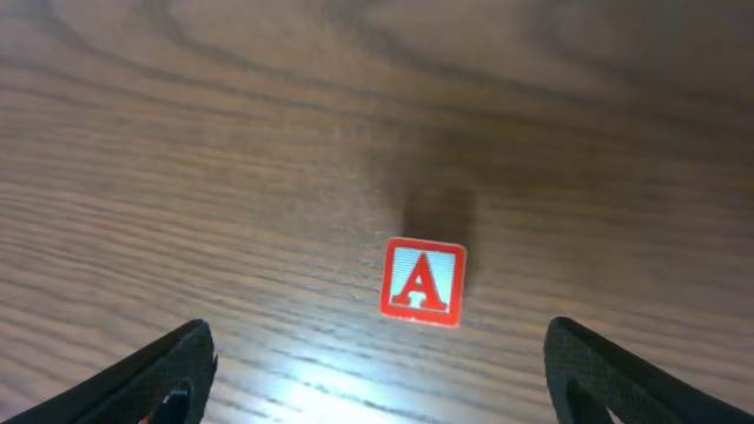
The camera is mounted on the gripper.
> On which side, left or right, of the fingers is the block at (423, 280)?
right
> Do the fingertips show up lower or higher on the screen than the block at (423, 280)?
lower
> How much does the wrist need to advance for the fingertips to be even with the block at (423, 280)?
approx. 43 millimeters
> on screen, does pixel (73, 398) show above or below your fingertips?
below
